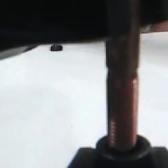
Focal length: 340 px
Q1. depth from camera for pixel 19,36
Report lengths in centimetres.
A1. roughly 10.8 cm

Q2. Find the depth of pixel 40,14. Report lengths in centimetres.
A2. roughly 9.9 cm

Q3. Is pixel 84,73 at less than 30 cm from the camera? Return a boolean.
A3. false

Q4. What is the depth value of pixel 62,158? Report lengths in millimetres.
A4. roughly 385 mm

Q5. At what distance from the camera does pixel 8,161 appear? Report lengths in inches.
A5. roughly 15.2 in

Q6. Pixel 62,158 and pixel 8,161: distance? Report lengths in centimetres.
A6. roughly 5.8 cm

